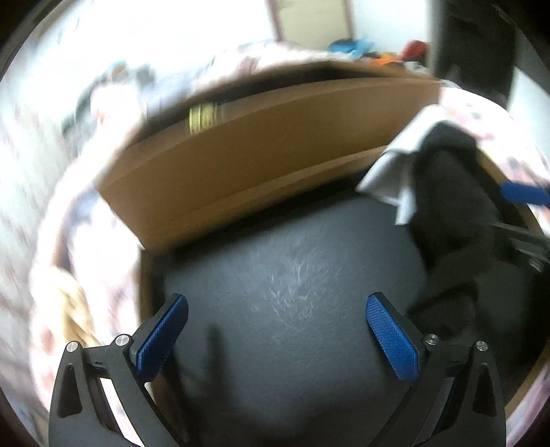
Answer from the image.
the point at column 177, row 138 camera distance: 10.5 centimeters.
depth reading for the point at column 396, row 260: 12.9 centimeters.
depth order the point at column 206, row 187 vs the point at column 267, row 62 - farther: The point at column 267, row 62.
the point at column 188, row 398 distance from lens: 10.1 centimeters.
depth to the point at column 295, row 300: 13.0 centimeters.
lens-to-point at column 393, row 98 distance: 12.8 centimeters.
